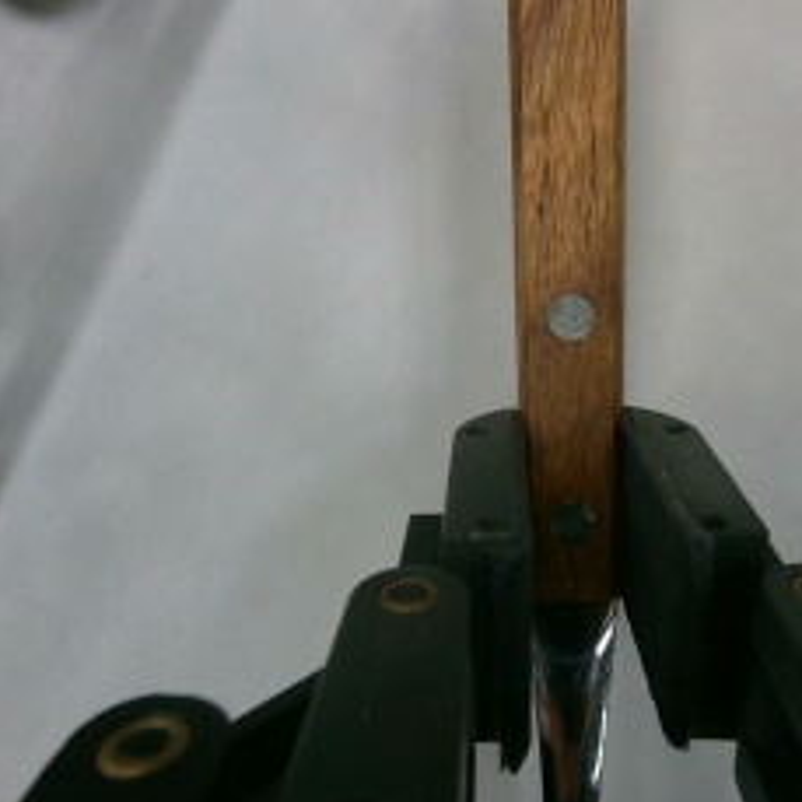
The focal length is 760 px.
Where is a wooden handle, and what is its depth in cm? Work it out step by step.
Pixel: (583, 464)
Edge pixels: (520, 301), (621, 301)
Span in the image = 621 - 520 = 101 px
Physical span ≈ 1.1 cm
Depth = focal length · physical span / span in the image = 760 · 1.1 / 101 = 8.3 cm
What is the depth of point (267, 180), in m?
0.129
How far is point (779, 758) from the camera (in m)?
0.066
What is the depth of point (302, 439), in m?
0.125
